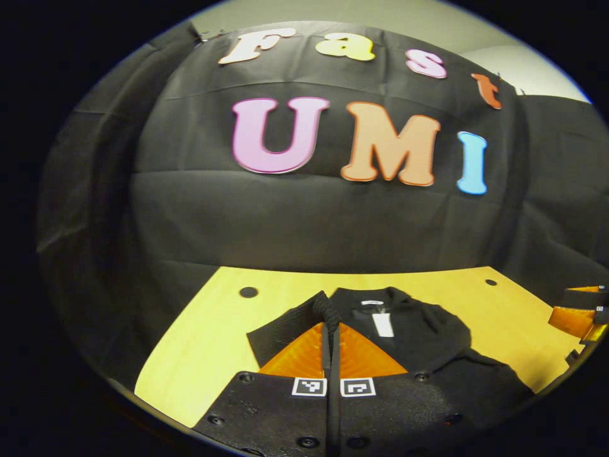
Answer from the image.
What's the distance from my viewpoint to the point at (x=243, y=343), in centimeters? 29.8 cm
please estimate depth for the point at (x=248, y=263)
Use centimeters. 64.2 cm
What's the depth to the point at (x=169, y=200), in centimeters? 58.1 cm
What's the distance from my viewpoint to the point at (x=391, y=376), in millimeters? 56 mm
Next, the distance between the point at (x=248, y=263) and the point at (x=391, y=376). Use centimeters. 62.9 cm
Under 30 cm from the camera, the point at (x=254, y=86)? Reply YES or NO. NO
